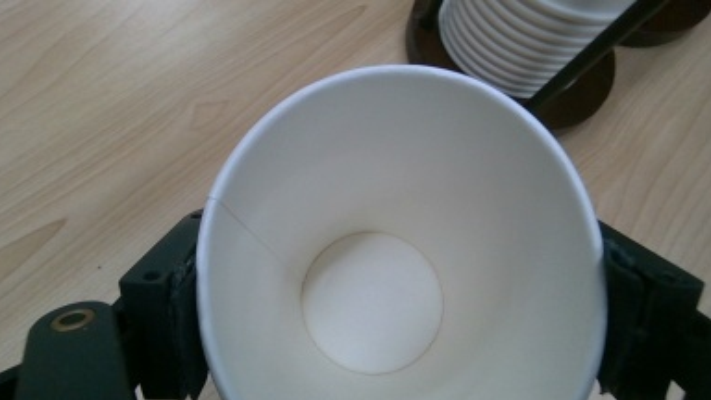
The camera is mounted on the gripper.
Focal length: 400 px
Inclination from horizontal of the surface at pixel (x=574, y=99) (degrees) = 7
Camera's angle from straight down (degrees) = 23
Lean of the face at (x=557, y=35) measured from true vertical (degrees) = 0
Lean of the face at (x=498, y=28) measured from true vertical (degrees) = 2
